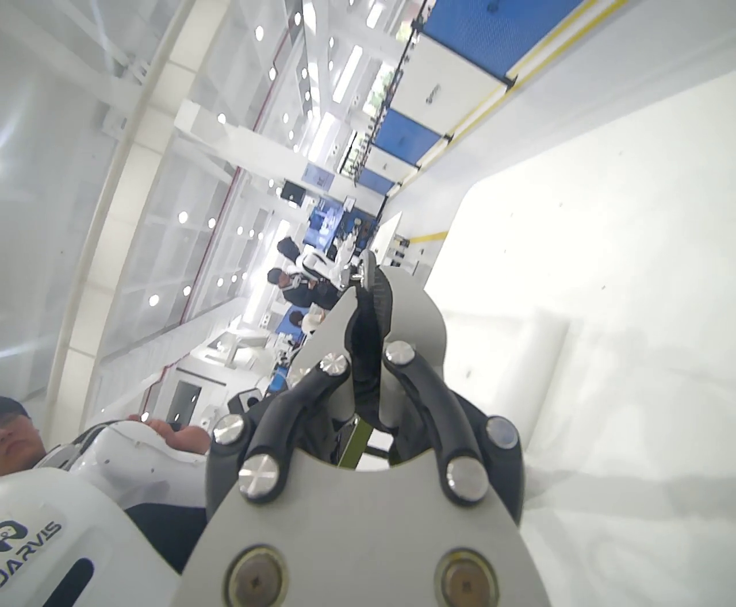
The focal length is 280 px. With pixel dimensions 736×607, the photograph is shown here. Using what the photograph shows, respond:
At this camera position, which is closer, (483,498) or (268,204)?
(483,498)

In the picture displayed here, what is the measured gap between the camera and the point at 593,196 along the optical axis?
1.102ft

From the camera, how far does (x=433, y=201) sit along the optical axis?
11.671ft

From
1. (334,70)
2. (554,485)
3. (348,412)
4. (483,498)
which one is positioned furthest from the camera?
(334,70)

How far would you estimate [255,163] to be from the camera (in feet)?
14.49

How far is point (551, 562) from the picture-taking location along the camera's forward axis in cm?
22.0

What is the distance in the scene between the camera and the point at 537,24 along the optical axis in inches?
78.20

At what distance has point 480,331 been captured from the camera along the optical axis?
0.43 metres

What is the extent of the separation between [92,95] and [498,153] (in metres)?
4.15

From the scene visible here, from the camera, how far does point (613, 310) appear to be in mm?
263

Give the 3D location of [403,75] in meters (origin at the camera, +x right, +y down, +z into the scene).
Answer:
(0.447, -2.534, 3.116)

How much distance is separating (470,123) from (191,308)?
5945 millimetres

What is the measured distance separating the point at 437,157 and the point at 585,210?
4.32m

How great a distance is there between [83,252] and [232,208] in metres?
3.14

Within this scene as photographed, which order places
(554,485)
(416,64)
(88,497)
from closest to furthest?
(554,485) < (88,497) < (416,64)

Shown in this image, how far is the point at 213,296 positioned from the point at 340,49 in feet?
19.60

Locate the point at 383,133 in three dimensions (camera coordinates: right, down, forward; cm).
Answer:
(28.8, -251.0, 429.2)

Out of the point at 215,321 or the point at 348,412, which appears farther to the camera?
the point at 215,321

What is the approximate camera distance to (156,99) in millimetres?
3098

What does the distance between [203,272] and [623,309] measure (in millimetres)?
6519

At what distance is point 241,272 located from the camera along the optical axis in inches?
249.49

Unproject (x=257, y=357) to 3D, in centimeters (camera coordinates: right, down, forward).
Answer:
(-217.3, 131.4, 553.3)

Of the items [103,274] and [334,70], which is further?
[334,70]
